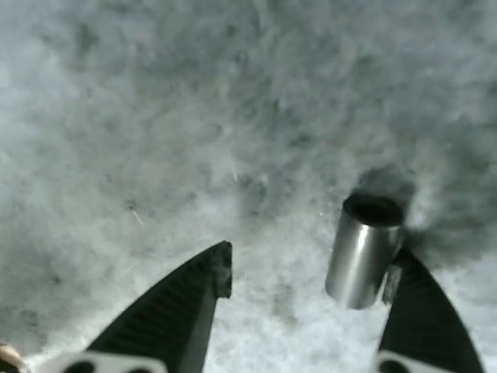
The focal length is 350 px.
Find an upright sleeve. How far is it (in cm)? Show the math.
Position in the image: (361, 252)
Endpoints: (351, 308), (379, 197)
Apparent size = √((379 − 351)² + (308 − 197)²) = 114 px
True size ≈ 3.7 cm
Distance = focal length × true size / apparent size = 350 × 3.7 / 114 = 11.4 cm
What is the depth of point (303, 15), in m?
0.087
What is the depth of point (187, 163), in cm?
11.4
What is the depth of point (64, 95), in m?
0.111
